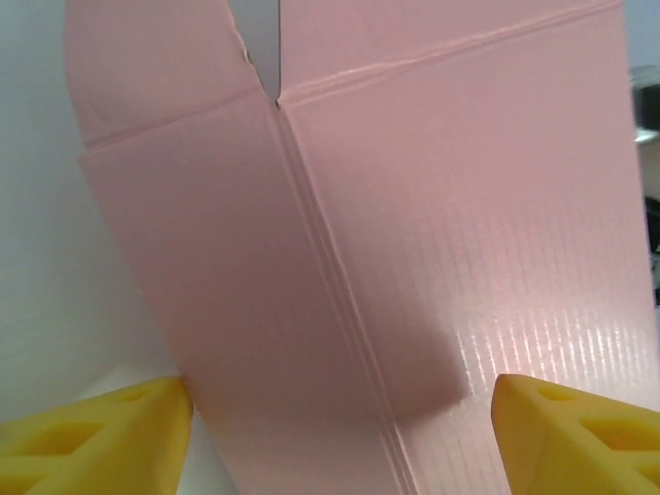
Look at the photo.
Query: The surface at (506, 366) is how far from the camera, in mm?
Result: 106
Query: how far between the surface at (237, 299) and the box at (433, 259)
I need it in mm.
Result: 45
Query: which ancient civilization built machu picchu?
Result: the inca
Query: Please estimate how far the surface at (23, 142) lies from the surface at (38, 396). I need it in mm.
Result: 58
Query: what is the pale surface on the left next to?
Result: the pink cardboard
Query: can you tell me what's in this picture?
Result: a creased pink sheet of cardboard with flaps lies on a pale surface, with the gripper's yellow fingers at the bottom corners and some dark objects at the right edge.
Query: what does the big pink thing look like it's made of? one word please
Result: cardboard
Query: Please verify whether the lens is less than 200 millimeters from the box at (433, 259). Write 1 for yes and 0 for no.
Result: 1
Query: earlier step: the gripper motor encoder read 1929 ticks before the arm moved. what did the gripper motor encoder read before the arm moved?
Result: it read 1929 ticks.
